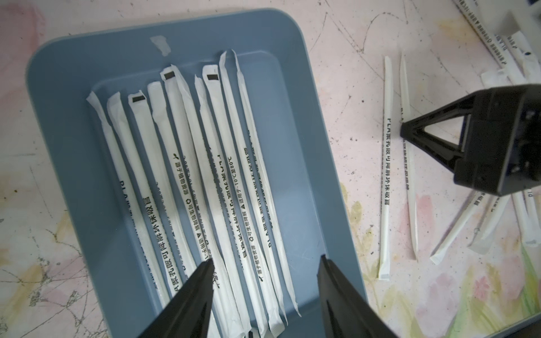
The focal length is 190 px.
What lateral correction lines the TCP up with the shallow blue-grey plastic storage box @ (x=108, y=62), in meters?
left by 0.118 m
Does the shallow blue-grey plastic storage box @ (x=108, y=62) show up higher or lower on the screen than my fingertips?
higher
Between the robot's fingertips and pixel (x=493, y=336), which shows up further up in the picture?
the robot's fingertips
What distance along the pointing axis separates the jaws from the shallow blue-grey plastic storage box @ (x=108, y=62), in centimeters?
approx. 9.5 cm
